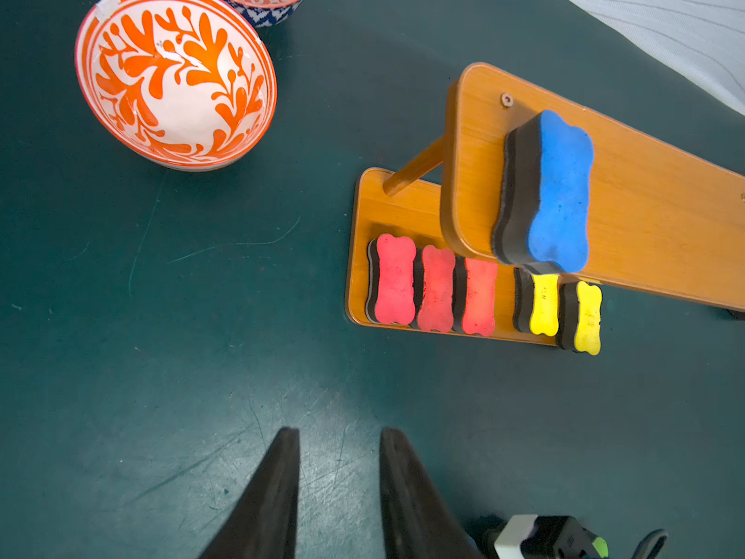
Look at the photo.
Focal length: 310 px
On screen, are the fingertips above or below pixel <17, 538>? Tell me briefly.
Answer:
In the image, the fingertips are above pixel <17, 538>.
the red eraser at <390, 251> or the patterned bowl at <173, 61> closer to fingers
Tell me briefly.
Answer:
Nearer: the red eraser
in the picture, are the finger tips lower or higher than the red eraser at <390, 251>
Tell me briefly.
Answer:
The finger tips are lower in the picture.
